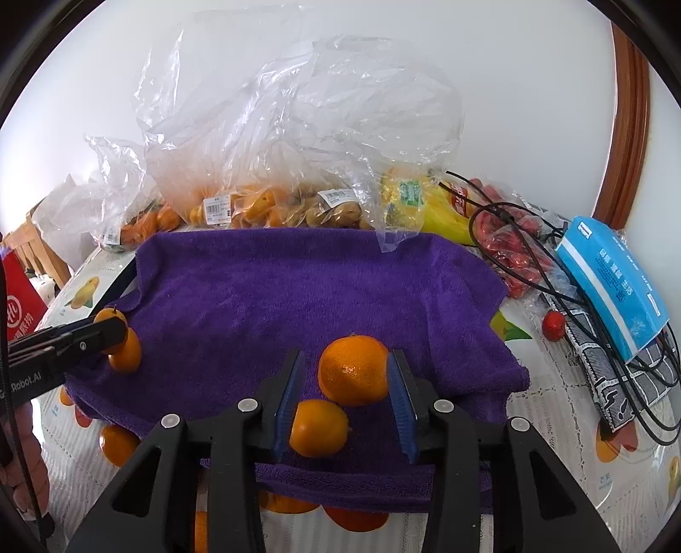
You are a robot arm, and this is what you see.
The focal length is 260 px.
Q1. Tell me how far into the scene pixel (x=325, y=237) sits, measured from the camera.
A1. approx. 0.240 m

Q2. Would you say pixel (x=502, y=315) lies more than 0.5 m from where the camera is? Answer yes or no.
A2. no

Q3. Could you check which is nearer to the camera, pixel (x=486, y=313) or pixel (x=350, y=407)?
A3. pixel (x=350, y=407)

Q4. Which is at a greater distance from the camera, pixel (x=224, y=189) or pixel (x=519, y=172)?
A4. pixel (x=519, y=172)

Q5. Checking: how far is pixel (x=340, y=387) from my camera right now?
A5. approx. 0.131 m

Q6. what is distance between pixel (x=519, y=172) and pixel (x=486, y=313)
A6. approx. 0.301 m

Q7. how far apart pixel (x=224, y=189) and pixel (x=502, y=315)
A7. approx. 0.332 m

